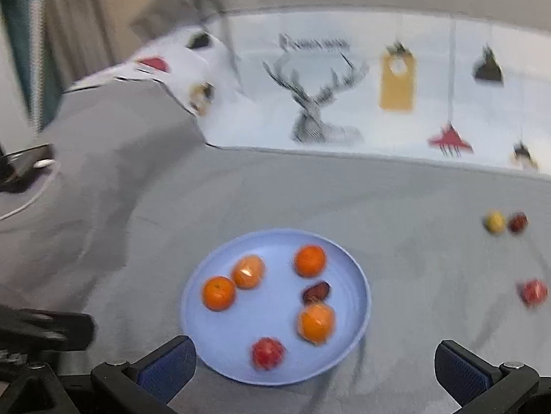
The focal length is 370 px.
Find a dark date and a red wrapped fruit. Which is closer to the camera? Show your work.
Dark date: pixel (316, 291), depth: about 39.4 cm
Red wrapped fruit: pixel (267, 352), depth: about 33.6 cm
Comparison: 33.6 < 39.4
Answer: red wrapped fruit
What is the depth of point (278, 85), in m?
0.658
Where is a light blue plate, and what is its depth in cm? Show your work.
Position in the image: (220, 358)
Opposite edges: (181, 321), (370, 294)
Apparent size = sqrt((370 - 181)^2 + (321 - 294)^2) = 191 px
Real size: about 20.0 cm
Distance from the camera = focal length * real size / apparent size = 370 * 20.0 / 191 = 38.7 cm
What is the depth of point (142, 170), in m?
0.480
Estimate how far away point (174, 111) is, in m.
0.531
